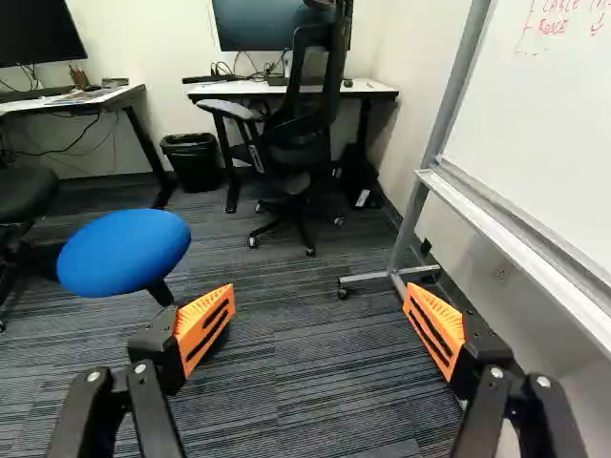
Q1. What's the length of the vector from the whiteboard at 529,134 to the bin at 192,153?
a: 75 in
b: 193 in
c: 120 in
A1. a

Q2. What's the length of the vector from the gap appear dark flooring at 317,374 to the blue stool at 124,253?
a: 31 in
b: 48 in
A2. a

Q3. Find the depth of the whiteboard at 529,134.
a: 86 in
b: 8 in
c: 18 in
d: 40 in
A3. c

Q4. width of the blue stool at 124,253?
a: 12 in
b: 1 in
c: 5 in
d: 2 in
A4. a

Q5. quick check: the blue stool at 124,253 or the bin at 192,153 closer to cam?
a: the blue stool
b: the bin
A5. a

